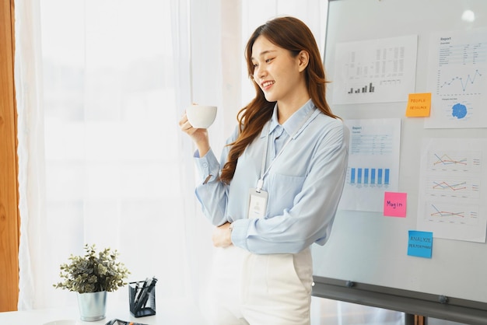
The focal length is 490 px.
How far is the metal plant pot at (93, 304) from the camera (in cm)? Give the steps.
Edge pixels: (92, 292), (92, 321)
Actual size ≈ 8.9 cm
Apparent size = 321 - 292 = 29 px
Distance from the camera = focal length * actual size / apparent size = 490 * 8.9 / 29 = 150.4 cm
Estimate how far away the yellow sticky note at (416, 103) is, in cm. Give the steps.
Edge pixels: (406, 105), (431, 105)
Actual size ≈ 8.3 cm
Apparent size = 431 - 406 = 25 px
Distance from the camera = focal length * actual size / apparent size = 490 * 8.3 / 25 = 162.7 cm
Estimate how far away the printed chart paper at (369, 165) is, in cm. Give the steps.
Edge pixels: (372, 119), (367, 211)
Actual size ≈ 32.8 cm
Apparent size = sqrt((372 - 367)^2 + (211 - 119)^2) = 92 px
Distance from the camera = focal length * actual size / apparent size = 490 * 32.8 / 92 = 174.7 cm
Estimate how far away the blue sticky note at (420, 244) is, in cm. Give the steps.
Edge pixels: (420, 230), (420, 257)
Actual size ≈ 8.9 cm
Apparent size = 257 - 230 = 27 px
Distance from the camera = focal length * actual size / apparent size = 490 * 8.9 / 27 = 161.5 cm
